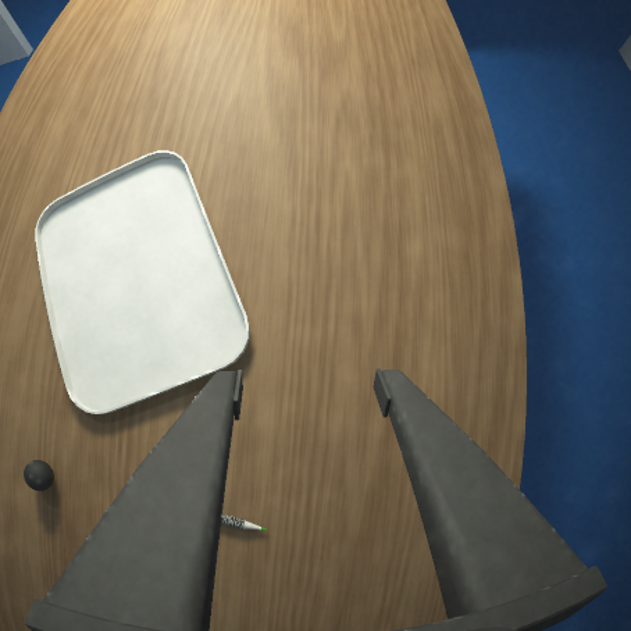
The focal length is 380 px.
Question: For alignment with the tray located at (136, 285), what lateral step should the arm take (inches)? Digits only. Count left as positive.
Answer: 7.0

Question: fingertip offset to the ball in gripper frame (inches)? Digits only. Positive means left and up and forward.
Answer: 11.3, -10.5, 5.3

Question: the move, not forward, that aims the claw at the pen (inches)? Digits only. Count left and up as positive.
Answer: 1.9, -11.8

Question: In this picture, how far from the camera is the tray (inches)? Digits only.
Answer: 17.0

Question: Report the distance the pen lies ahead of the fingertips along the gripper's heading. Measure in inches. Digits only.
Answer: 5.1

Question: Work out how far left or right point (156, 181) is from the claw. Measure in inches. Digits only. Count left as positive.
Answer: 6.7

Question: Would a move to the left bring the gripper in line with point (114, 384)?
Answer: yep

